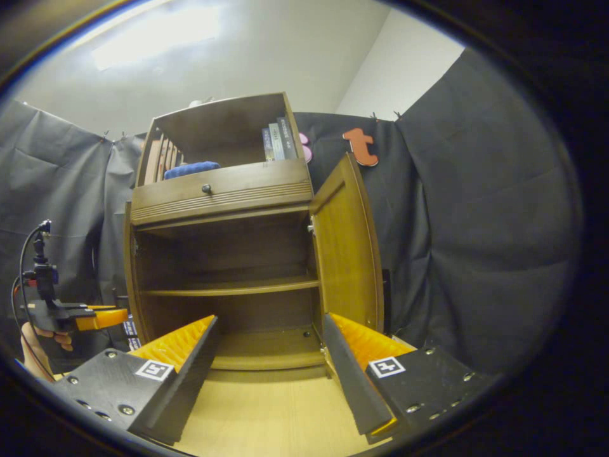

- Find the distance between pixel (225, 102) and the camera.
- 61.2 cm.
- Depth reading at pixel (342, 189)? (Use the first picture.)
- 30.9 cm.
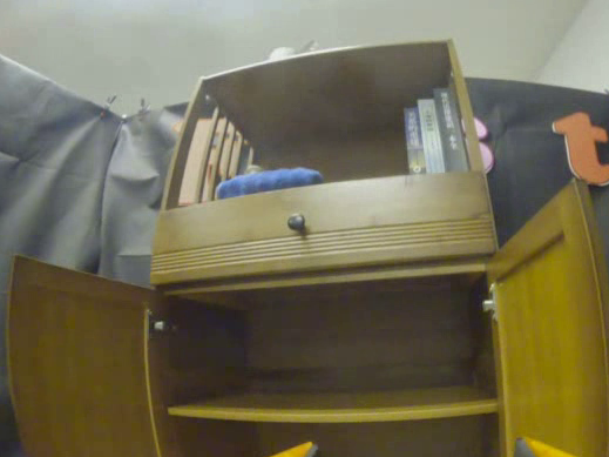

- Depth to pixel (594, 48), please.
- 129.3 cm.
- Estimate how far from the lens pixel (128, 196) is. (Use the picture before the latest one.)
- 73.3 cm.
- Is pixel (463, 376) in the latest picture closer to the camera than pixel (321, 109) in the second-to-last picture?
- Yes.
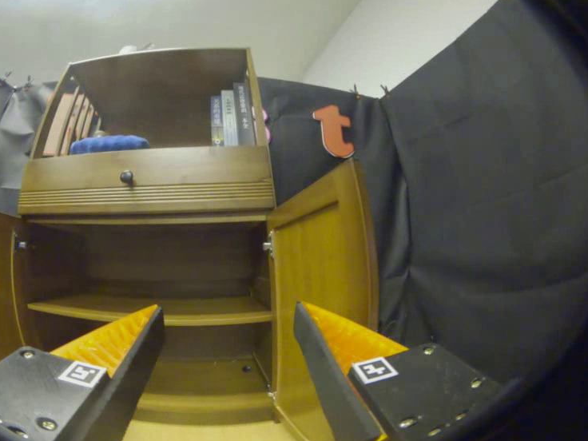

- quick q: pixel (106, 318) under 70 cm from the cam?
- Yes.
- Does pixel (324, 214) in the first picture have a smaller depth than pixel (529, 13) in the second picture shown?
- Yes.
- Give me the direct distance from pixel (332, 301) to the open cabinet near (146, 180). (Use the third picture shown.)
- 38.6 cm.
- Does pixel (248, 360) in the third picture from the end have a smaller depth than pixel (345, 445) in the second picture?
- Yes.
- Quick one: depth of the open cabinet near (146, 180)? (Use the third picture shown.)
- 40.5 cm.
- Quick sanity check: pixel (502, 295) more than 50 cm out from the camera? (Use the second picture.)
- No.
